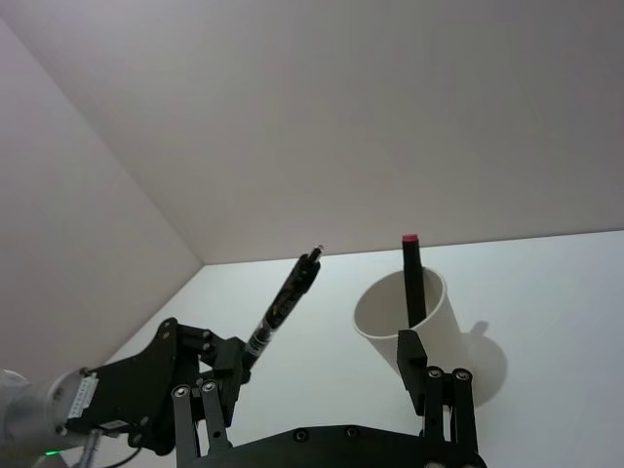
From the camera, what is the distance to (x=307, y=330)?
57.1 centimetres

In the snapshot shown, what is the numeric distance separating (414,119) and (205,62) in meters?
0.325

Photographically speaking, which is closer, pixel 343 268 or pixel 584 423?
pixel 584 423

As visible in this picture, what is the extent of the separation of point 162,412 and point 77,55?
2.415ft

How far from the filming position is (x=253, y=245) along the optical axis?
2.737 ft

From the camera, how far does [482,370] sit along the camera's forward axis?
0.373 meters

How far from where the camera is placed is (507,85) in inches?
14.92

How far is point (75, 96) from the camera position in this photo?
32.51 inches

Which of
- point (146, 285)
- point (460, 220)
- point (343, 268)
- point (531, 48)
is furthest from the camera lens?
point (146, 285)

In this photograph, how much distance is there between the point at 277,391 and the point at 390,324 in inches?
8.44

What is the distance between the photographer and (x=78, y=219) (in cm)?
81.2

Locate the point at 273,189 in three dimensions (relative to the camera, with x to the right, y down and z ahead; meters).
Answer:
(-0.065, -0.079, 0.682)

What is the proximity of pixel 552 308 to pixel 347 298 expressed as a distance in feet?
0.895

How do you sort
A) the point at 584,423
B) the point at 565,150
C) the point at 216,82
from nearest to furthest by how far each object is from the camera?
the point at 584,423, the point at 565,150, the point at 216,82

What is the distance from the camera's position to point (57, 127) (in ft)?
2.603

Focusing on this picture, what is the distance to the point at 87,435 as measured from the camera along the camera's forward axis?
0.279 metres

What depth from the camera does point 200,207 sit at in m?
0.855

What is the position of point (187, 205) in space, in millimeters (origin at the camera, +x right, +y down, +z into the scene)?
(-282, -67, 883)

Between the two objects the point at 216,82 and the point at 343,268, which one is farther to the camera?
the point at 343,268

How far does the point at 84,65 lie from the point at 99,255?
388 millimetres

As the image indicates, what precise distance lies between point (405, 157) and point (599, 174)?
0.207 meters

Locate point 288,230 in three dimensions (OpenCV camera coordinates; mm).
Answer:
(-43, -7, 740)

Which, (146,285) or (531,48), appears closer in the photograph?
(531,48)
